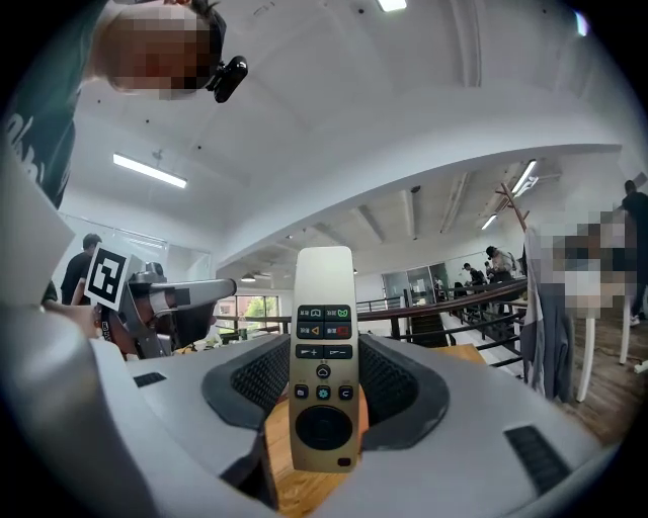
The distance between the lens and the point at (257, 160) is 7.9 feet.
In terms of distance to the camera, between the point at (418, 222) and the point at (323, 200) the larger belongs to the point at (418, 222).
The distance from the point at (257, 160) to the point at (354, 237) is 13.6 feet.
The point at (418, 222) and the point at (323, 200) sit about 14.6 feet from each other.
